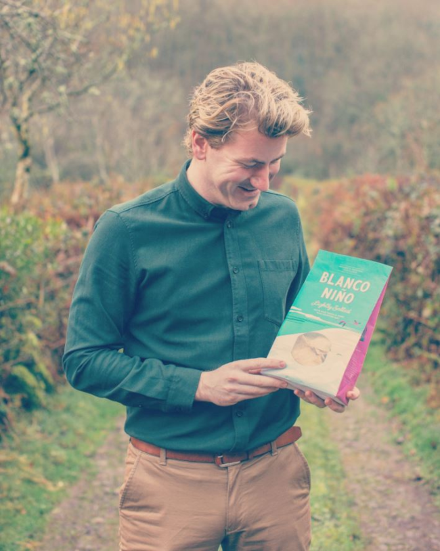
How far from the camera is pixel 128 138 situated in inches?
790

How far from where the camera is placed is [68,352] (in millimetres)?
2002

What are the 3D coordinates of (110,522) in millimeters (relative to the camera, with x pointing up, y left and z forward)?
(-1744, 777, 4387)

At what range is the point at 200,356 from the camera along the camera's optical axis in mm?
2041

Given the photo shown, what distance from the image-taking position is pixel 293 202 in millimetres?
2379

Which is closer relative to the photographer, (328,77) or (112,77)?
(112,77)

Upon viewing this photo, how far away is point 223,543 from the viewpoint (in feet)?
7.16

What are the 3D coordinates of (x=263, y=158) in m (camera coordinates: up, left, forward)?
(0.37, -0.14, 1.96)

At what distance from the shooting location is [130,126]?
2105 cm

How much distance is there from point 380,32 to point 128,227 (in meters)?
35.6

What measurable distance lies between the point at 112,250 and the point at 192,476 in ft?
2.60

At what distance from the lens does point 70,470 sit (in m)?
4.96

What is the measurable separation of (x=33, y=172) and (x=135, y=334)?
1888 centimetres

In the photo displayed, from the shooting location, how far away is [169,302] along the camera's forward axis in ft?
6.66

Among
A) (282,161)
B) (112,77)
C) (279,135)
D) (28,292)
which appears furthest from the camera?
(282,161)

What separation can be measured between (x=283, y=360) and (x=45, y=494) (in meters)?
3.26

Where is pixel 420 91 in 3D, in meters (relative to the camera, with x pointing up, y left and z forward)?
(6.04, -6.55, 20.31)

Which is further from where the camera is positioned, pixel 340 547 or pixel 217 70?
pixel 340 547

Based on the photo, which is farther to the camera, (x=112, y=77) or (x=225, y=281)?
(x=112, y=77)

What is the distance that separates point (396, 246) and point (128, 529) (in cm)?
579

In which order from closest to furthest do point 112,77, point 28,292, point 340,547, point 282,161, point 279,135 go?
point 279,135
point 340,547
point 28,292
point 112,77
point 282,161

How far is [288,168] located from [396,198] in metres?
22.6

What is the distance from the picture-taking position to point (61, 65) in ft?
25.8
